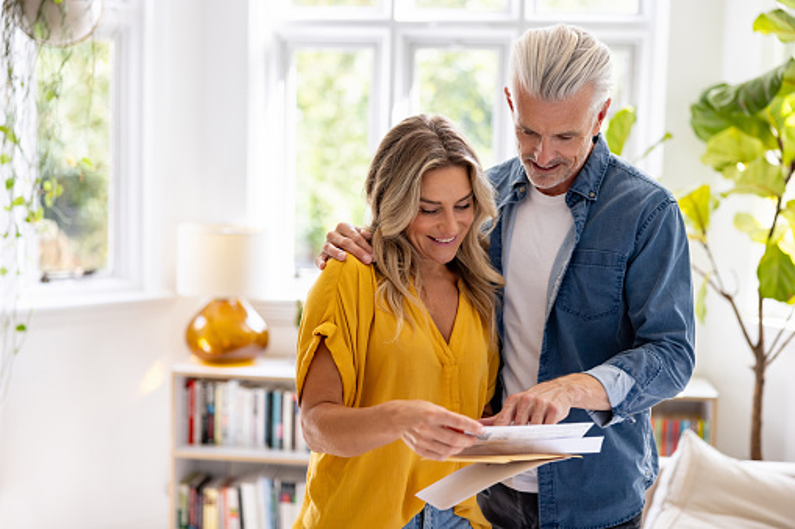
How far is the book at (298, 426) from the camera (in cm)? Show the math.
Edge pixels: (295, 400), (306, 453)
True size ≈ 23.5 cm
Size in pixels = √((306 - 295)² + (453 - 400)²) = 54 px
Focal length ≈ 830 px
Depth = focal length · true size / size in pixels = 830 · 23.5 / 54 = 361.2 cm
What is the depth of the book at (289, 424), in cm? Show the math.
Edge pixels: (288, 391), (288, 450)
True size ≈ 25.7 cm
Size in pixels = 450 - 391 = 59 px
Depth = focal length · true size / size in pixels = 830 · 25.7 / 59 = 361.5 cm
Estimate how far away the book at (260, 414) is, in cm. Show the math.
Edge pixels: (260, 388), (260, 447)
True size ≈ 26.1 cm
Size in pixels = 447 - 388 = 59 px
Depth = focal length · true size / size in pixels = 830 · 26.1 / 59 = 367.2 cm
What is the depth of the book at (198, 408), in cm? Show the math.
Edge pixels: (199, 380), (198, 444)
True size ≈ 28.1 cm
Size in pixels = √((199 - 198)² + (444 - 380)²) = 64 px
Depth = focal length · true size / size in pixels = 830 · 28.1 / 64 = 364.4 cm
